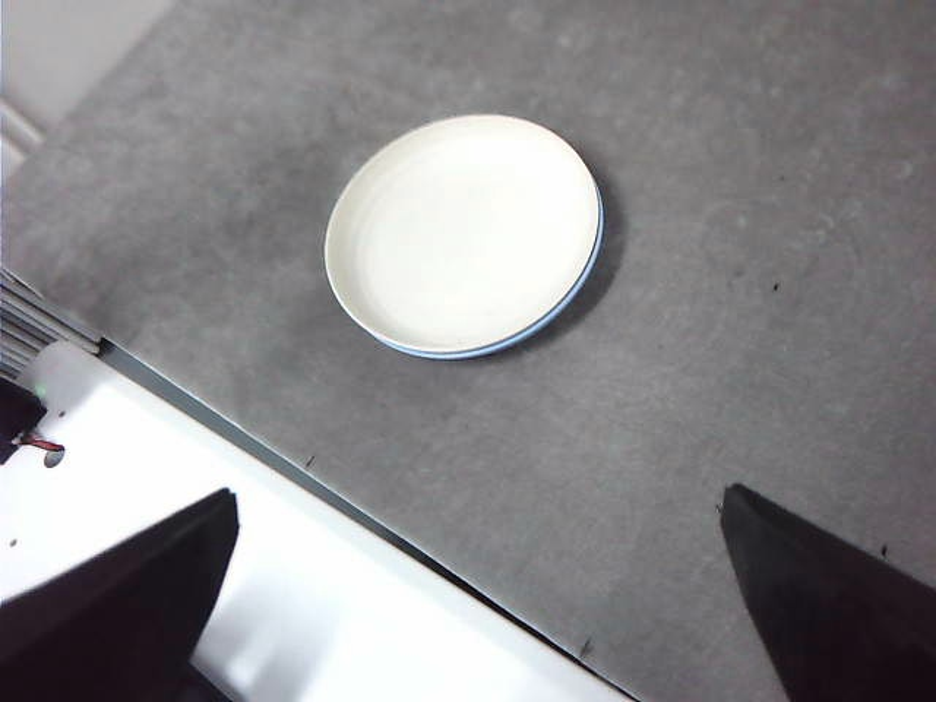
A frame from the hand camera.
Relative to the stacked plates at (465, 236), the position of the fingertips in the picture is lower.
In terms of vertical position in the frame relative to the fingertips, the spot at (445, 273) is further up.
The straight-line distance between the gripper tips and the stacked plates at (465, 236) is 394 millimetres.
